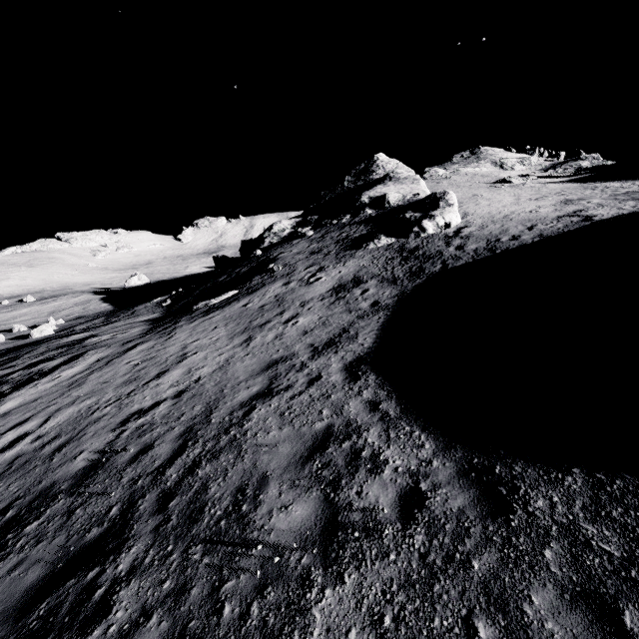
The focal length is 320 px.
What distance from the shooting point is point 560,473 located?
4.13 meters

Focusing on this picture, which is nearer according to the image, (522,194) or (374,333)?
(374,333)

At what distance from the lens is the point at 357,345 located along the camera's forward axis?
951cm

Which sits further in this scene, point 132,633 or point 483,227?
point 483,227

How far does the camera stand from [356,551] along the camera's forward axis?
12.8ft

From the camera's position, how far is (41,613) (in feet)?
14.1

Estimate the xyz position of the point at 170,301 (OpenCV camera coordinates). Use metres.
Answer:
(-13.58, -1.68, 29.08)

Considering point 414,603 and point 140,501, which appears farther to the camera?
point 140,501

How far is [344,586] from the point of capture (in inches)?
141

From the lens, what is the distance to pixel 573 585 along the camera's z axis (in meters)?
3.05

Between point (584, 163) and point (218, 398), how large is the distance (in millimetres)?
56935

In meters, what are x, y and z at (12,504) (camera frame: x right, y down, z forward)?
(-6.37, 3.84, 6.62)

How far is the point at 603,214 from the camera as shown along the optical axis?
16.9 m

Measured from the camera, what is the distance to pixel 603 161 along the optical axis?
4247 centimetres

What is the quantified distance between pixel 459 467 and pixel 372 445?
1407mm

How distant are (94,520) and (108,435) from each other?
9.39 feet

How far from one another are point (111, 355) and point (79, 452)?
727cm

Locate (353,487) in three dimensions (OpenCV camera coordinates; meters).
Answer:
(0.52, 2.52, 4.79)

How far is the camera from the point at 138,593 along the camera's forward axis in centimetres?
419

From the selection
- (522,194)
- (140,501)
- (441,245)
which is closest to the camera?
(140,501)

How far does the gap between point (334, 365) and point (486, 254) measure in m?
11.1

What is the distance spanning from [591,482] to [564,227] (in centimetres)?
1660

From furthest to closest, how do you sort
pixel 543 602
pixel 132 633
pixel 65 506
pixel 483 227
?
pixel 483 227, pixel 65 506, pixel 132 633, pixel 543 602
